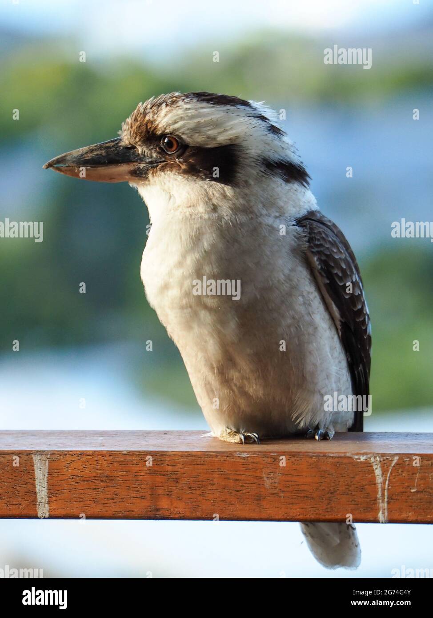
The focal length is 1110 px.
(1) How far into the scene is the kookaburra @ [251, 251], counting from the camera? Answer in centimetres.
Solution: Roughly 73.3 cm.
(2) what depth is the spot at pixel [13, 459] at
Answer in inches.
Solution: Close to 26.8 in.
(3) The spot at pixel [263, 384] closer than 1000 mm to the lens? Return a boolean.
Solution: True
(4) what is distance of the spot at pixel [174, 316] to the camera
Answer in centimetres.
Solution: About 74.7 cm from the camera.
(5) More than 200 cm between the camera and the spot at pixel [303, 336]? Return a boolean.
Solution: False
